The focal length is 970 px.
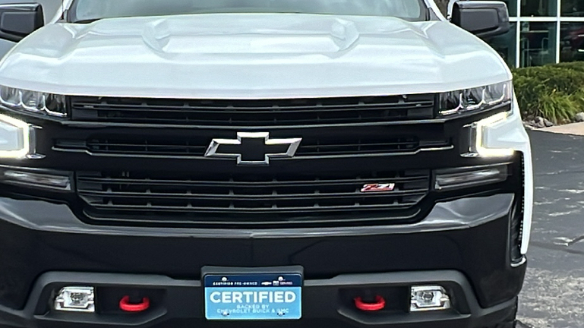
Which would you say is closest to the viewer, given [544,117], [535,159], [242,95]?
[242,95]

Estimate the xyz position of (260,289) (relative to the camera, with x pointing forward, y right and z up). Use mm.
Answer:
(3096, -103, -401)

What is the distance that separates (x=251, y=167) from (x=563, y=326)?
2.25 m

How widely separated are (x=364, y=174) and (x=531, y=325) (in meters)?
1.89

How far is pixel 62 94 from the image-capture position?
3097 millimetres

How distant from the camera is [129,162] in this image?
3.09 metres

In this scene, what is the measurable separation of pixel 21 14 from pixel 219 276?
6.87 ft

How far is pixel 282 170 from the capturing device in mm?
3105

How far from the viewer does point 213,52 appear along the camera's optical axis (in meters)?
3.27

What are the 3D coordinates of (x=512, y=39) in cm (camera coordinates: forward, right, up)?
(1758, 392, 223)

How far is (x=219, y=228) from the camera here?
10.2 ft

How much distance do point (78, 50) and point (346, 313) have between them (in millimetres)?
1315

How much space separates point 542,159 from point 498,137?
7.10 metres

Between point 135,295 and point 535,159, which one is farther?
point 535,159

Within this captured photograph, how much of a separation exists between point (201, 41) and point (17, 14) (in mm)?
1462

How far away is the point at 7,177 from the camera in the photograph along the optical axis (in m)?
3.16

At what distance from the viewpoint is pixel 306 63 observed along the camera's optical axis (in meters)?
3.19

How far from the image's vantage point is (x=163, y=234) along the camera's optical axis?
306 centimetres

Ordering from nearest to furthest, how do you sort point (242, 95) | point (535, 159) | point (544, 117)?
1. point (242, 95)
2. point (535, 159)
3. point (544, 117)

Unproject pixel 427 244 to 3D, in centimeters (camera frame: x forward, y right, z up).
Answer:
(312, 43, -26)

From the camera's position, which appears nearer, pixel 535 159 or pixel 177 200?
pixel 177 200

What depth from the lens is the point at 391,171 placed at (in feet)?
10.4
